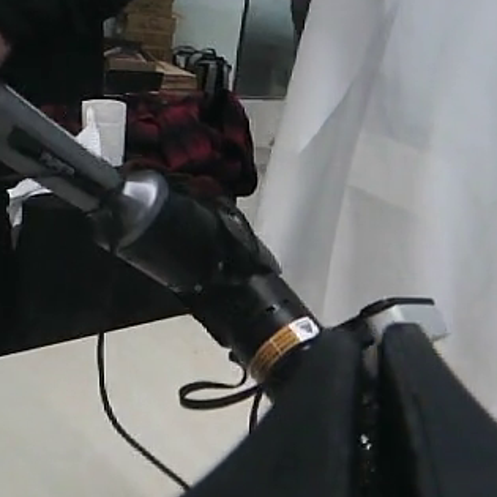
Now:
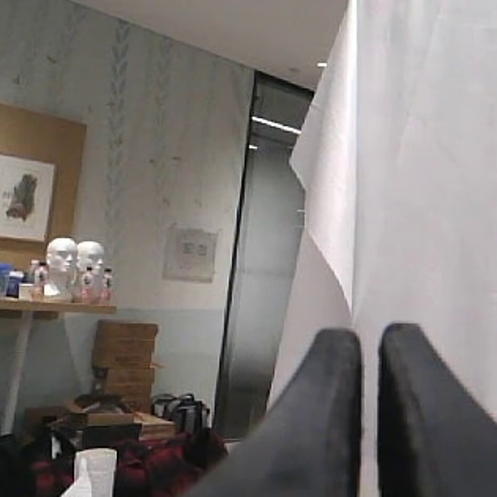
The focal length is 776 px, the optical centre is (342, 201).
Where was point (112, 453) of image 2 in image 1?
[122, 106]
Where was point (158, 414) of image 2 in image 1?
[180, 65]
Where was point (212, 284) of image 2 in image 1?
out of view
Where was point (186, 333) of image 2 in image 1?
out of view
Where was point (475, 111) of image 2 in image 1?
out of view
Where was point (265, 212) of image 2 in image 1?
out of view
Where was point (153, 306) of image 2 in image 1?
out of view
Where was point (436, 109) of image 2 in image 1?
out of view
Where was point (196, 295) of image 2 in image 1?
out of view
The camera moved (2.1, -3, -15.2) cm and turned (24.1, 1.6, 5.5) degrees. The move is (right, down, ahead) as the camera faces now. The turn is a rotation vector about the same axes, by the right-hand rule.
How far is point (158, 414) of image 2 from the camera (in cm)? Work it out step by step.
Match in image 1: (180, 65)
Lens distortion: small
With the camera's turn undone = (180, 65) rotated by (-24.1, -1.6, -5.5) degrees = (157, 415)
Parallax in x = 157 - 158 = -1 px, too small to triangulate
Depth ~ 528.1 cm
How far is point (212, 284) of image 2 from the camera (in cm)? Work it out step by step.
Match in image 1: out of view, so can't triangulate
Depth ~ 592.0 cm
